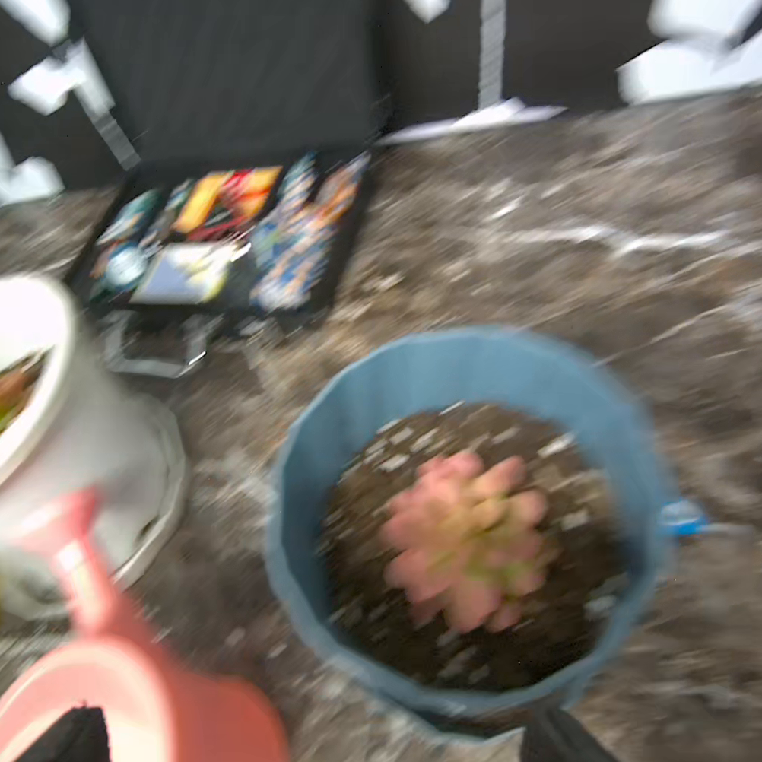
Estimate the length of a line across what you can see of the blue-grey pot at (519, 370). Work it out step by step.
Physical size ≈ 13.8 cm
Edges: (357, 681), (583, 352)
Apparent size = sqrt((583 - 357)^2 + (681 - 352)^2) = 399 px
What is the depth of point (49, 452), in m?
0.266
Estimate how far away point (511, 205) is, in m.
0.409
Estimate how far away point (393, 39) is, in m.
0.459
